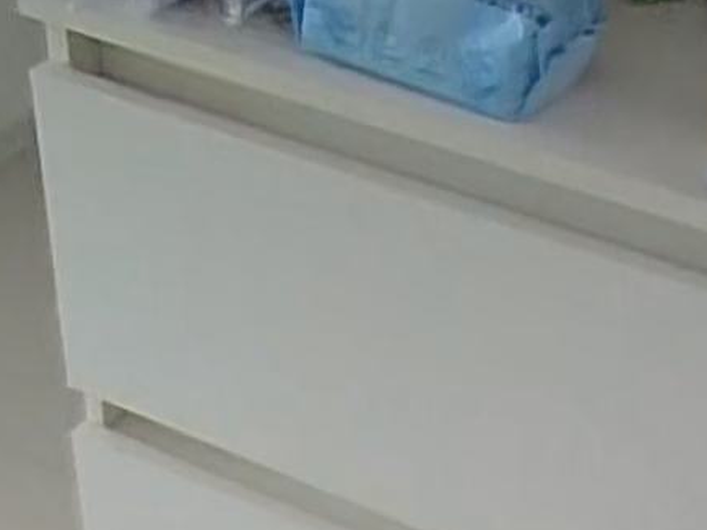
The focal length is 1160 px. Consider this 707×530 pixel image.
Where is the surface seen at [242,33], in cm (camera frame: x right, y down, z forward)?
(-6.4, -13.7, 72.6)

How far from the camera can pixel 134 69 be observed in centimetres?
76.3

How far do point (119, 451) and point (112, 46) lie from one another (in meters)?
0.380

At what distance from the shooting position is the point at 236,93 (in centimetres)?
72.9

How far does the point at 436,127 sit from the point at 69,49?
0.250 meters

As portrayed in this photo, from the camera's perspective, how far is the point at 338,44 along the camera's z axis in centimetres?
70.8

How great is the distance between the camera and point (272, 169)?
750 mm

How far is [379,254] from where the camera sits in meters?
0.761

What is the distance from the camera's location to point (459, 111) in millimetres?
678

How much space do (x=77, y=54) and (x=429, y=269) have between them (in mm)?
261

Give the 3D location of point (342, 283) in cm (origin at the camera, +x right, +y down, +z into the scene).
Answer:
(-0.6, 1.4, 79.1)

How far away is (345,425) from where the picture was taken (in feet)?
2.755

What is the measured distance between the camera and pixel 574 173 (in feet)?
2.154

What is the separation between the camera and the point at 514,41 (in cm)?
65.4

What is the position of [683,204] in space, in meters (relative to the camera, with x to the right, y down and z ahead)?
(0.176, -0.032, 0.614)
